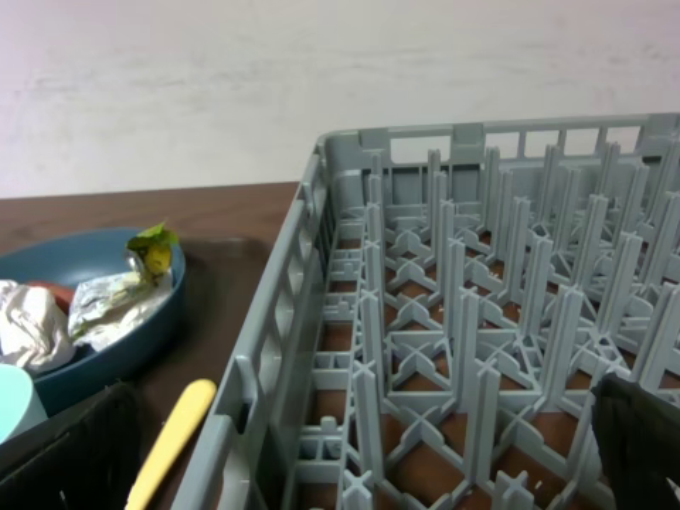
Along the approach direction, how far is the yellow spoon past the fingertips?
152 mm
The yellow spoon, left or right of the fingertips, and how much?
left 108 mm
